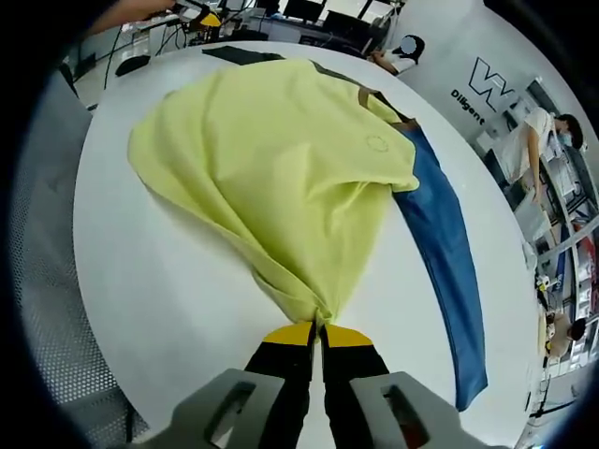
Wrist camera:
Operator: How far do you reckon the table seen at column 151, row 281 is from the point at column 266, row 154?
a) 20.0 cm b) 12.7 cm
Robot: b
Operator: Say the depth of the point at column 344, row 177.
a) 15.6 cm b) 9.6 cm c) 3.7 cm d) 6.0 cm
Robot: a
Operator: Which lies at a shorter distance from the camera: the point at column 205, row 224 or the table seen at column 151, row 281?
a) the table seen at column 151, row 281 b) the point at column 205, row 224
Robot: a
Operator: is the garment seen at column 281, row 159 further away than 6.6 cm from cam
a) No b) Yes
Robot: b
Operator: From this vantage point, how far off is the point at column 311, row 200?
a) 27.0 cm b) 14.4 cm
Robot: b
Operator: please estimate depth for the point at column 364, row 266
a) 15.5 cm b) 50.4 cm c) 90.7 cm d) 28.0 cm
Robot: a
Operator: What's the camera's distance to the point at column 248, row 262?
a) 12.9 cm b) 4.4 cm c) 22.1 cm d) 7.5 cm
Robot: a
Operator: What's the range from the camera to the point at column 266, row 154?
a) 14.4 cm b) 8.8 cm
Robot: a
